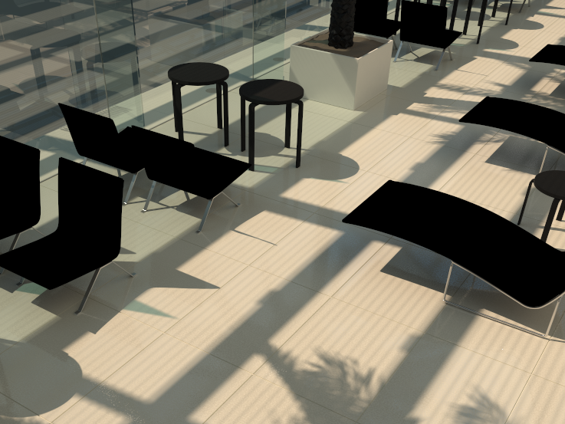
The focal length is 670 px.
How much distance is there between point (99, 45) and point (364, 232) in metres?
3.43

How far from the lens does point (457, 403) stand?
174 inches

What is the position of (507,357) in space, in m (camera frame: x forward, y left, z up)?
(4.86, -1.66, -1.07)

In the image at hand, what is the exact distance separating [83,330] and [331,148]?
4.04 metres

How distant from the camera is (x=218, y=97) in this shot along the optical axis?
828 centimetres

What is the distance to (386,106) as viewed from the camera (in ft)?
30.4

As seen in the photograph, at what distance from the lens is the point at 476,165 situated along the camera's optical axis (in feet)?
25.4

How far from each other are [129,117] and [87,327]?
3.17 metres

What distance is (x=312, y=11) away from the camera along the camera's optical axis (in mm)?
10941

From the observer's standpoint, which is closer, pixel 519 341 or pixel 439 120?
pixel 519 341

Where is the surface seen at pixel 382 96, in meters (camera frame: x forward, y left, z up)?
(9.59, -1.35, 1.53)

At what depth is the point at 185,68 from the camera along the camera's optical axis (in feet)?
25.9

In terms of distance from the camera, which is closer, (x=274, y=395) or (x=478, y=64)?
(x=274, y=395)

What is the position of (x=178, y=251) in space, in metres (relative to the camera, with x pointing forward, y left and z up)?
(6.00, 0.93, -0.35)

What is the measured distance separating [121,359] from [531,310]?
128 inches

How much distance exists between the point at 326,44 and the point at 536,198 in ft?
12.2

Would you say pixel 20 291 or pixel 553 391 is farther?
pixel 20 291

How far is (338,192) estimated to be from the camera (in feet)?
23.3

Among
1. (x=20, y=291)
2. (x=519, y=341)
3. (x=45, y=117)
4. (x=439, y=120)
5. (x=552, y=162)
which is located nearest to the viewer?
(x=519, y=341)

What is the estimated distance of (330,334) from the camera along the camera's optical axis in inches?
198

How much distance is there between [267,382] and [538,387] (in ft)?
6.24

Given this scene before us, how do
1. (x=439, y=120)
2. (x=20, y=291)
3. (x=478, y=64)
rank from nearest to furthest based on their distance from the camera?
1. (x=20, y=291)
2. (x=439, y=120)
3. (x=478, y=64)

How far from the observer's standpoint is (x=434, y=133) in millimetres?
8519
